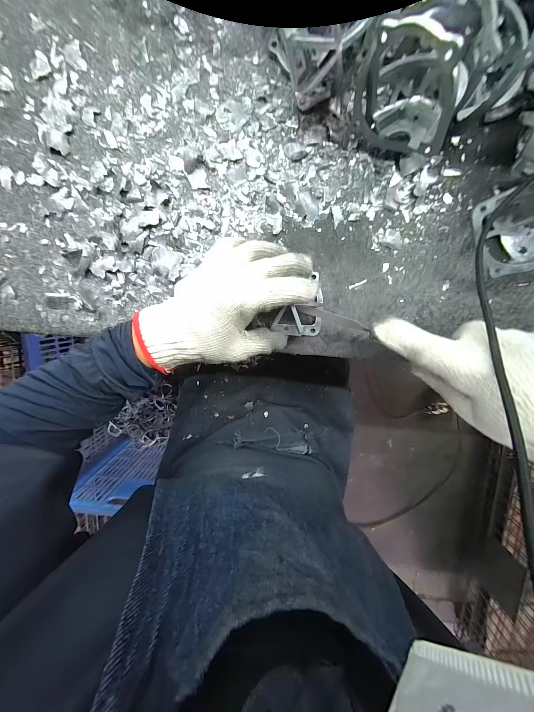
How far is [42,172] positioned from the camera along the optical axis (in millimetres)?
273

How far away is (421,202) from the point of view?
26.1 centimetres

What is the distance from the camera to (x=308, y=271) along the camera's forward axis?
25.6 cm

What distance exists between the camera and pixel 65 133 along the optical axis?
0.872 ft

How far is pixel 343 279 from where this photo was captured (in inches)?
11.07

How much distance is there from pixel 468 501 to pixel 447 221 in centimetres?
153.7

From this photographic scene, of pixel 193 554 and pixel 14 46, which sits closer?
pixel 193 554

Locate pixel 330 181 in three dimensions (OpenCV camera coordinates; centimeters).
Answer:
(7.0, -19.2, 26.2)

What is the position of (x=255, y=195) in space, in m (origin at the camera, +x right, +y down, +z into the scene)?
(-0.013, -0.180, 0.268)

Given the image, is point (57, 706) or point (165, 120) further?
point (165, 120)

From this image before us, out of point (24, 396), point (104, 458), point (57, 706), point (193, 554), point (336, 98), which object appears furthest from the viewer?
point (104, 458)

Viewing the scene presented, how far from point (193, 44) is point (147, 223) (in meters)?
0.184

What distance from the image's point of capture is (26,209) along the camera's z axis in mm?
284

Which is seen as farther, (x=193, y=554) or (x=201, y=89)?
(x=201, y=89)

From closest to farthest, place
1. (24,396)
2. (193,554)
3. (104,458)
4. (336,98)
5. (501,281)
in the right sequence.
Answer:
(193,554) → (24,396) → (336,98) → (501,281) → (104,458)

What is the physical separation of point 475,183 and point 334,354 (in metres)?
0.235

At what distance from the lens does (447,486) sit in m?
1.343

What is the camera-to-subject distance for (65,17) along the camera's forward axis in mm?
249

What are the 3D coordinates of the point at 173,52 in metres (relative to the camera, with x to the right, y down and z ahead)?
(-0.098, -0.317, 0.249)

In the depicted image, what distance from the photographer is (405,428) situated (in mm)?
1131

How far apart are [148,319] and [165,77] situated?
0.259 m

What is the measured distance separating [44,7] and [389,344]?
1.619 feet

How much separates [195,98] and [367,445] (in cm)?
125.2
